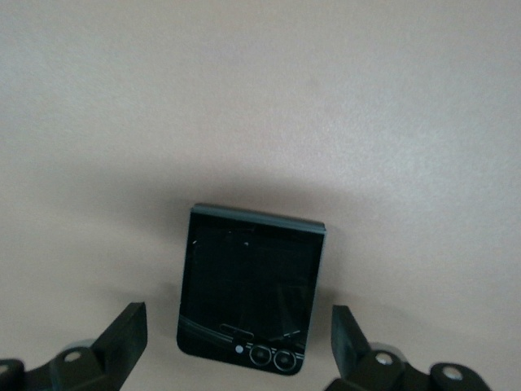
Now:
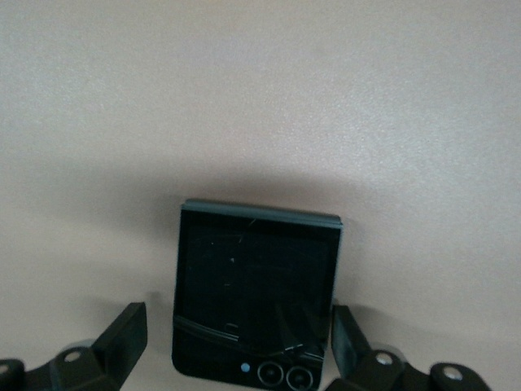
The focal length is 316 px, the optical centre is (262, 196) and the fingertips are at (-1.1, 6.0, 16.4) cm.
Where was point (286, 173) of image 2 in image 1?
[280, 185]
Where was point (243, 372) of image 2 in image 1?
[237, 353]
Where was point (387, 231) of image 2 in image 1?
[364, 238]
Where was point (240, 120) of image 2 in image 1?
[243, 138]
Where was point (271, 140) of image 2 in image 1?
[269, 156]
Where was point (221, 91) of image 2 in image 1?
[228, 113]
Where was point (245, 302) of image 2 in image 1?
[241, 293]
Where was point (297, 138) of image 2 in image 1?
[291, 155]
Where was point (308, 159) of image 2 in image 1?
[300, 173]
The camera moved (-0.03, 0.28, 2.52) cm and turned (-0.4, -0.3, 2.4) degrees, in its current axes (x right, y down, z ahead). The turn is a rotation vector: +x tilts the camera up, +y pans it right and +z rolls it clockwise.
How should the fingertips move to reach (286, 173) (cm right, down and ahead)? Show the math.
In image 1: (280, 185)
Lens distortion: small
With the camera's turn undone = (280, 185) rotated by (0.4, 0.3, -2.4) degrees = (281, 182)
Shift in y = 182 - 173 = 9 px, too small to triangulate
Depth ≈ 14.9 cm
Right of the camera = (x - centre x) · depth / focal length = (286 - 262) · 14.9 / 316 = 1.1 cm
Down from the camera = (y - centre y) · depth / focal length = (173 - 196) · 14.9 / 316 = -1.1 cm
Offset = (right, down, depth) - fingertips = (1.1, -1.1, 14.9) - (-1.1, 6.0, 16.4) = (2.2, -7.1, -1.5) cm
Would closing now pinch that exact spot? no
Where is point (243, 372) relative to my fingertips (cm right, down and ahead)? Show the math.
In image 1: (237, 353)
Lens distortion: small
With the camera's turn undone = (237, 353) rotated by (0.4, 0.3, -2.4) degrees = (245, 351)
Shift in y = 351 - 372 = -21 px
Pixels from centre = 351 - 196 = 155 px
Depth = (focal length · move down - pixels from centre · move ahead) / shift = (316 · 0.28 - 155 · 2.52) / (-21) = (88.48 - 390.6) / (-21) = -302.12 / (-21) = 14.4 cm
Right of the camera = (x - centre x) · depth / focal length = (243 - 262) · 14.4 / 316 = -0.9 cm
Down from the camera = (y - centre y) · depth / focal length = (372 - 196) · 14.4 / 316 = 8.0 cm
Offset = (right, down, depth) - fingertips = (-0.9, 8.0, 14.4) - (-1.1, 6.0, 16.4) = (0.2, 2.0, -2.0) cm
Would closing now pinch that exact spot? no
